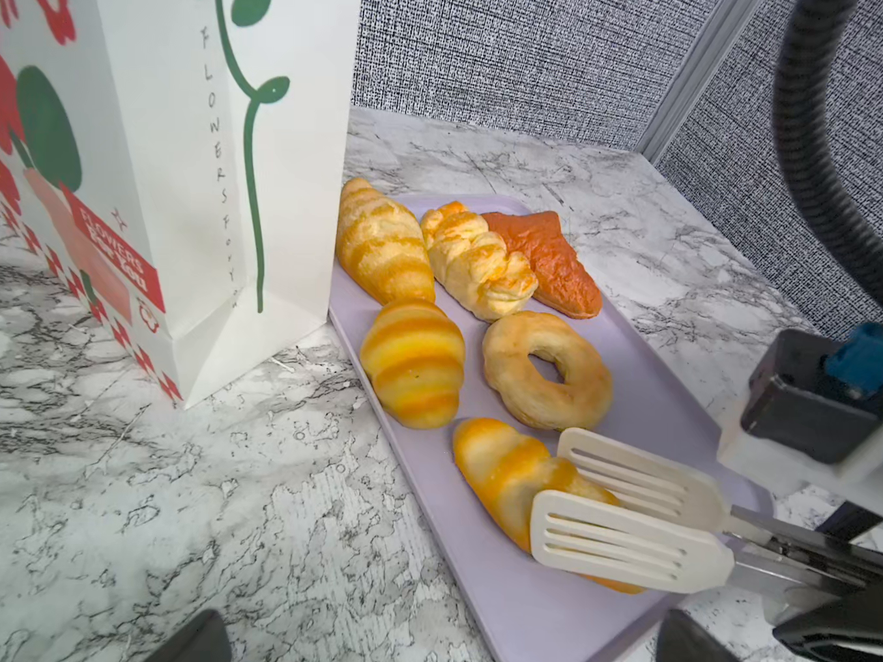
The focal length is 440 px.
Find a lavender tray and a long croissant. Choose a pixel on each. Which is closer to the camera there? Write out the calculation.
Lavender tray: pixel (560, 628), depth: about 23.8 cm
Long croissant: pixel (486, 275), depth: about 35.0 cm
Depths: 23.8 < 35.0
Closer to the camera: lavender tray
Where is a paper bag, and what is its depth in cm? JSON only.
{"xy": [147, 112], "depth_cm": 14.5}
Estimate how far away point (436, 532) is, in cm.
23.9
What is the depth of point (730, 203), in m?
0.702
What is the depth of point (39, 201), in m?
0.222
